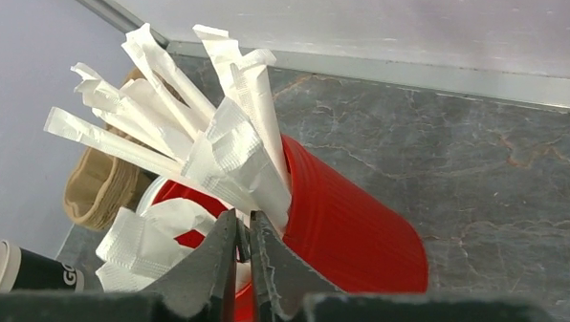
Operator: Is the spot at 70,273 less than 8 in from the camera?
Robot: no
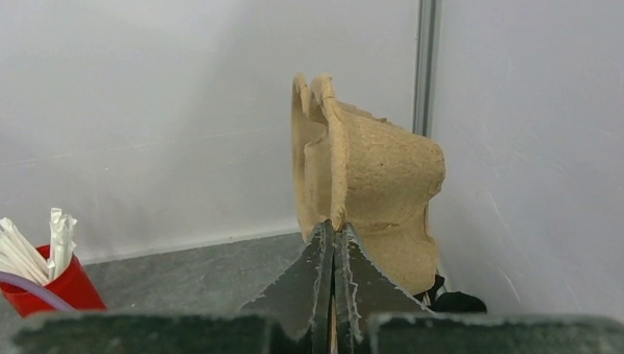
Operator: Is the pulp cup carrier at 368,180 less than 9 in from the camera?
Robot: yes
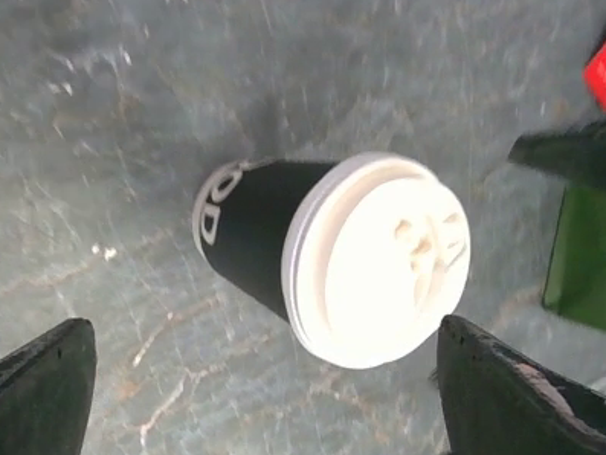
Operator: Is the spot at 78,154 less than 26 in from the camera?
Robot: yes
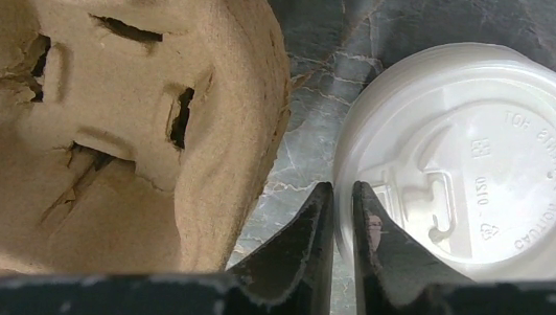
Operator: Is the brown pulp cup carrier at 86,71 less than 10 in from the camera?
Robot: yes
